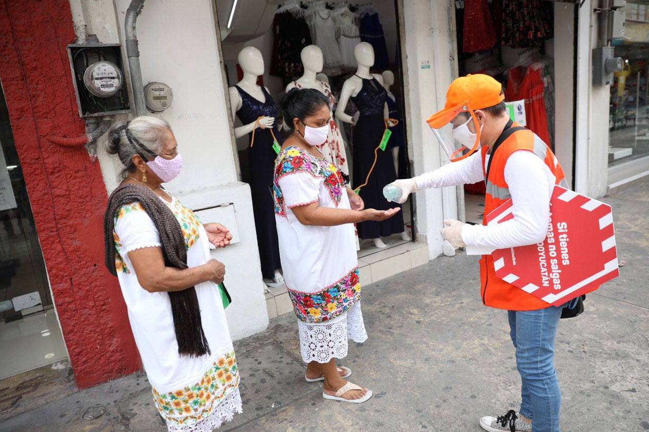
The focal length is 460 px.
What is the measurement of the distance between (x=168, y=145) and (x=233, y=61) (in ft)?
10.9

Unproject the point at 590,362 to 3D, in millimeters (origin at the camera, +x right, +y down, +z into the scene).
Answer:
(1461, 802, 2524)

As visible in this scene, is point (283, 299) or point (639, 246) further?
point (639, 246)

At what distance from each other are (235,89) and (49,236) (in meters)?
1.60

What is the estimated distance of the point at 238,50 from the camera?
4604 millimetres

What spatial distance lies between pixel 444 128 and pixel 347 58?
282 cm

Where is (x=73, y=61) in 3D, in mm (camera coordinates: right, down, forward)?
(-1252, -770, 2285)

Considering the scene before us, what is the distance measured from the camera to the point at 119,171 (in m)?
2.58

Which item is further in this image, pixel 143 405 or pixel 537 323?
pixel 143 405

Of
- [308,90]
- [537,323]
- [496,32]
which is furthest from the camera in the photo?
[496,32]

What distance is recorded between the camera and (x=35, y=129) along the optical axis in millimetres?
2354

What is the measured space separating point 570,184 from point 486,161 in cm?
439

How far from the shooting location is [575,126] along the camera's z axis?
18.0 ft

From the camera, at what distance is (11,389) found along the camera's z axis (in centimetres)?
277

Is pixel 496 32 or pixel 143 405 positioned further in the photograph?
pixel 496 32

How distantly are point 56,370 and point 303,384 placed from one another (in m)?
1.66

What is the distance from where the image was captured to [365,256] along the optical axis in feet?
13.6

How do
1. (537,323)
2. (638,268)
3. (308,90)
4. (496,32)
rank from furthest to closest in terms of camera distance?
(496,32), (638,268), (308,90), (537,323)

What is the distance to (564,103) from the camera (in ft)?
18.0

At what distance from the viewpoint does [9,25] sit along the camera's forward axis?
7.36ft

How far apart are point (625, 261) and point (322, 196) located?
3140mm

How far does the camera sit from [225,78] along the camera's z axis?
9.94ft

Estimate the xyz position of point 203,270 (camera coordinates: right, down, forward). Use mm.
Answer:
(-427, 191, 1614)
